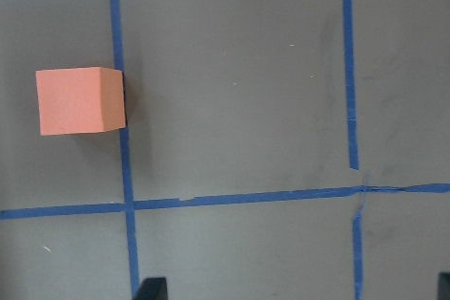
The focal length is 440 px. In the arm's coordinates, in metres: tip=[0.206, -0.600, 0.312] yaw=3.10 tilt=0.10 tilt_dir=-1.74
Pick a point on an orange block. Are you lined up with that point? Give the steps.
Orange block: at (79, 99)
Spot straight below the gripper: (277, 178)
Gap right in the image ~ -0.184 m
Gap up in the image ~ 0.084 m
Image right, in the arm's axes = (cos(yaw), sin(yaw)) = (cos(3.10), sin(3.10)) = (-0.999, 0.042)
Image up, in the arm's axes = (-sin(yaw), cos(yaw)) = (-0.042, -0.999)
Move = gap right * image right + gap up * image up = -0.184 * (-0.999, 0.042) + 0.084 * (-0.042, -0.999) = (0.180, -0.092) m
Target = tip + move = (0.206, -0.600) + (0.180, -0.092) = (0.386, -0.692) m
Distance to move = sqrt(0.180**2 + (-0.092)**2) = 0.202 m
Lined up (within 0.02 m)? 0.202 >= 0.02, so no
